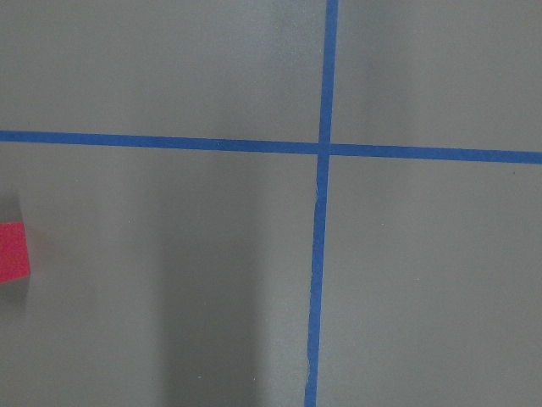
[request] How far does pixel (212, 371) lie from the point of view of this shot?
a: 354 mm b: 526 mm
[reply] a
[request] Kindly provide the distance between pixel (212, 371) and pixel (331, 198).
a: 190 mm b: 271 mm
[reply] a
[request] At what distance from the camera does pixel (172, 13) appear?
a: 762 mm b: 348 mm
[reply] b
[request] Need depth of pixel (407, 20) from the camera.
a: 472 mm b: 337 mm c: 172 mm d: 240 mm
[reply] b
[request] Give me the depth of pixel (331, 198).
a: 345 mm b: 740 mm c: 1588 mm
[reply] a
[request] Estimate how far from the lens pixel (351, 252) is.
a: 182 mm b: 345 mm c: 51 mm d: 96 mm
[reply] b
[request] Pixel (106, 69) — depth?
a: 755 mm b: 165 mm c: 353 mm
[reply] c
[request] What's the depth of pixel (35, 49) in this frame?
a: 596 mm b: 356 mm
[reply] b
